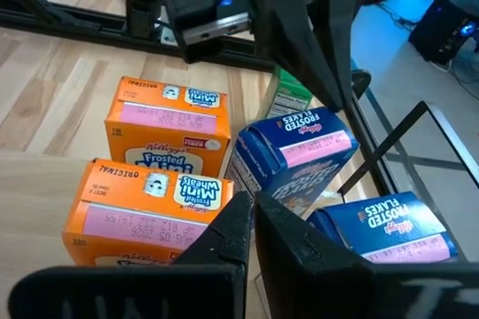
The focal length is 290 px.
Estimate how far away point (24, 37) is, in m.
0.452
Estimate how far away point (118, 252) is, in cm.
12.4
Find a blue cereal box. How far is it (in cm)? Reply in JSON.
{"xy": [295, 147], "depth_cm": 17.6}
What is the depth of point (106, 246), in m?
0.121
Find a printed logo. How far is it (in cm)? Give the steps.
Pixel: (205, 98)
Endpoints: (186, 95), (219, 101)
Span in pixels = √((219 - 186)² + (101 - 95)²) = 34 px
Actual span ≈ 2.1 cm
Depth = focal length × actual span / span in pixels = 290 × 2.1 / 34 = 17.9 cm
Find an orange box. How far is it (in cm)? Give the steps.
Pixel: (167, 122)
Endpoints: (108, 117), (229, 138)
Span in pixels = √((229 - 108)² + (138 - 117)²) = 123 px
Actual span ≈ 7.0 cm
Depth = focal length × actual span / span in pixels = 290 × 7.0 / 123 = 16.5 cm
